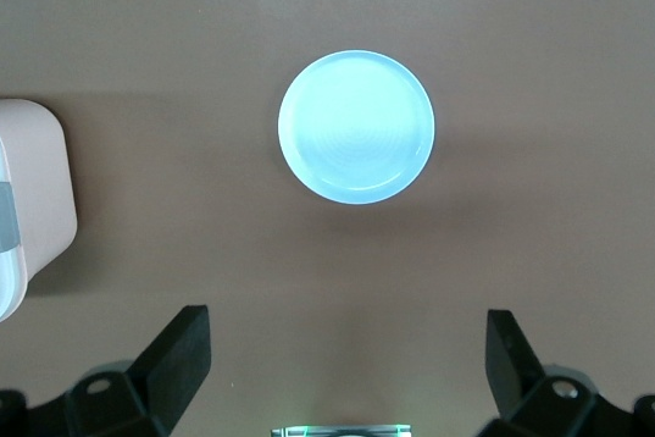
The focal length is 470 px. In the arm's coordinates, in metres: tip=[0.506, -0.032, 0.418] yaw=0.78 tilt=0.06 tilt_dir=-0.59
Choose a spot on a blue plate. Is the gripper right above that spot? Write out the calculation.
Blue plate: at (355, 127)
Where the gripper would land: (366, 136)
Offset right in the picture: about -0.013 m
Offset up in the picture: about 0.011 m
Picture right, in the arm's axes = (cos(yaw), sin(yaw)) = (cos(0.78), sin(0.78)) = (0.711, 0.703)
Picture up, in the arm's axes = (-sin(yaw), cos(yaw)) = (-0.703, 0.711)
Move = offset right * picture right + offset up * picture up = -0.013 * (0.711, 0.703) + 0.011 * (-0.703, 0.711) = (-0.017, -0.001) m
New position = tip + move = (0.506, -0.032) + (-0.017, -0.001) = (0.489, -0.033) m
Distance to move = sqrt((-0.017)^2 + (-0.001)^2) = 0.017 m
Lined up (within 0.02 m)? 0.017 < 0.02, so yes
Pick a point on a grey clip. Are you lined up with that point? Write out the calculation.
Grey clip: at (3, 219)
Where the gripper would land: (366, 136)
Offset right in the picture: about -0.332 m
Offset up in the picture: about -0.050 m
Picture right, in the arm's axes = (cos(yaw), sin(yaw)) = (cos(0.78), sin(0.78)) = (0.711, 0.703)
Picture up, in the arm's axes = (-sin(yaw), cos(yaw)) = (-0.703, 0.711)
Move = offset right * picture right + offset up * picture up = -0.332 * (0.711, 0.703) + (-0.050) * (-0.703, 0.711) = (-0.201, -0.269) m
New position = tip + move = (0.506, -0.032) + (-0.201, -0.269) = (0.305, -0.301) m
Distance to move = sqrt((-0.201)^2 + (-0.269)^2) = 0.336 m
Lined up (within 0.02 m)? 0.336 >= 0.02, so no
